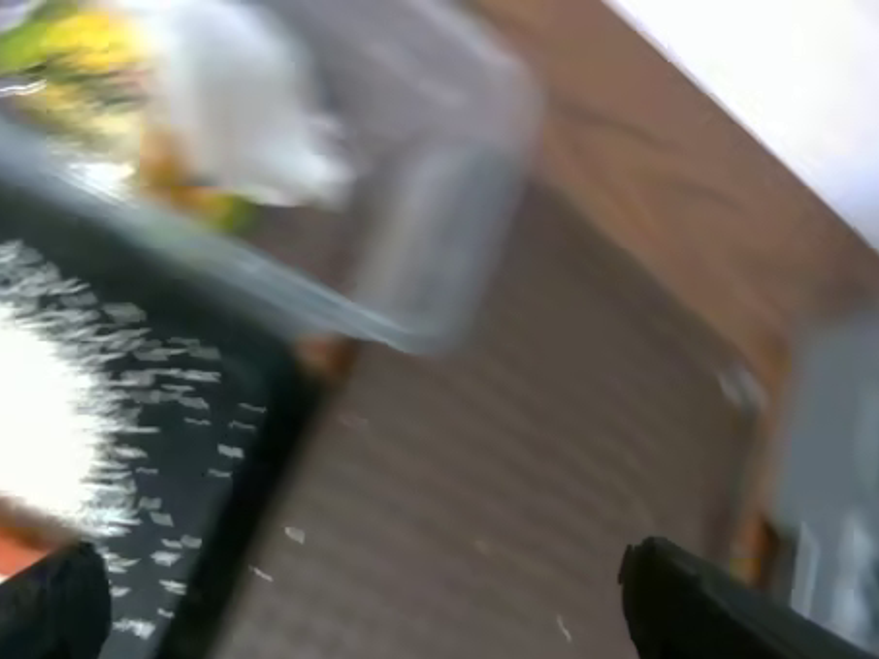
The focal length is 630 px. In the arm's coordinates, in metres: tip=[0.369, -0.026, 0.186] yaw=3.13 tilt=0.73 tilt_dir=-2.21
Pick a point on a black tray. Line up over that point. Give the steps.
Black tray: pixel (212, 485)
Going straight down, the gripper lands at: (143, 471)
Offset right in the image ~ 0.030 m
Offset up in the image ~ -0.007 m
Image right, in the arm's axes = (cos(yaw), sin(yaw)) = (cos(3.13), sin(3.13)) = (-1.000, 0.012)
Image up, in the arm's axes = (-sin(yaw), cos(yaw)) = (-0.012, -1.000)
Move = offset right * image right + offset up * image up = 0.030 * (-1.000, 0.012) + (-0.007) * (-0.012, -1.000) = (-0.030, 0.007) m
Target = tip + move = (0.369, -0.026) + (-0.030, 0.007) = (0.339, -0.019) m
Distance to move = sqrt((-0.030)**2 + 0.007**2) = 0.031 m
Lined up before the move (within 0.02 m)? 0.031 >= 0.02, so no
